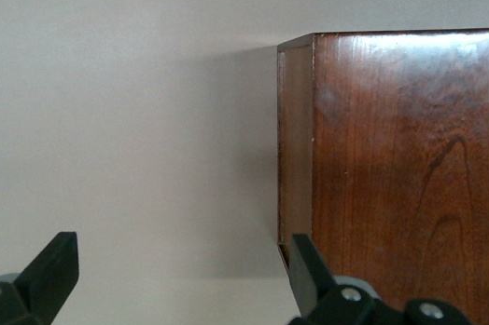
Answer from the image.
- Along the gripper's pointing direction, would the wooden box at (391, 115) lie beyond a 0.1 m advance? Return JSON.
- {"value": true}
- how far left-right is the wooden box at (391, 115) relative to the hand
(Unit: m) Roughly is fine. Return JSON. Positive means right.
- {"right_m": 0.21}
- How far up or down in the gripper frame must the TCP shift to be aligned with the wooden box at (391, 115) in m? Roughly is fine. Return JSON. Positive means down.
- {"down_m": -0.04}
